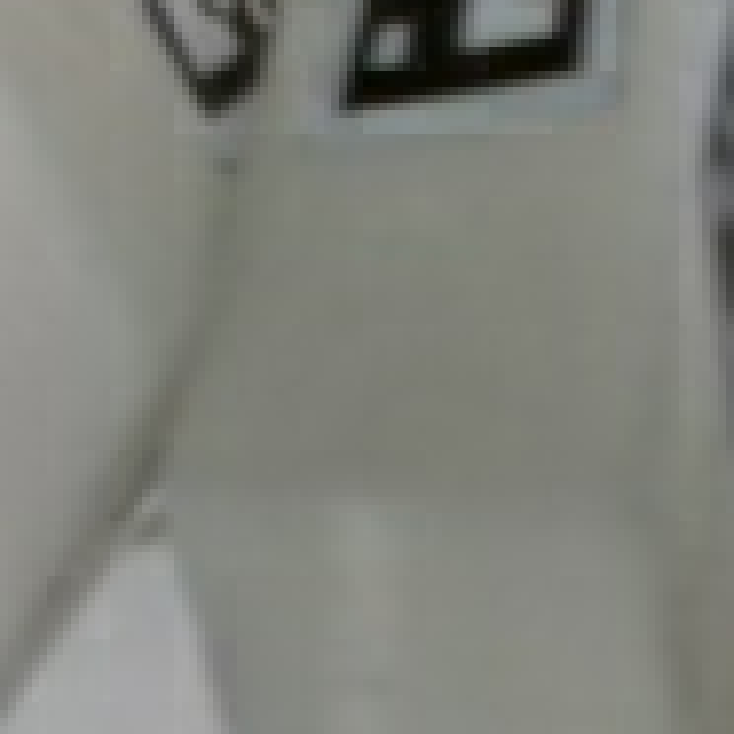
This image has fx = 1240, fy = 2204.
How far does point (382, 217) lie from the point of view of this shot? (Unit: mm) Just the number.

84

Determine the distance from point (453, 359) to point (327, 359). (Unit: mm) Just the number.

9

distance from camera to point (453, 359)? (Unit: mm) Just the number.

76

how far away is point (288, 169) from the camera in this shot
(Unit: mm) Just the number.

90

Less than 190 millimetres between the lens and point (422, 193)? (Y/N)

Y

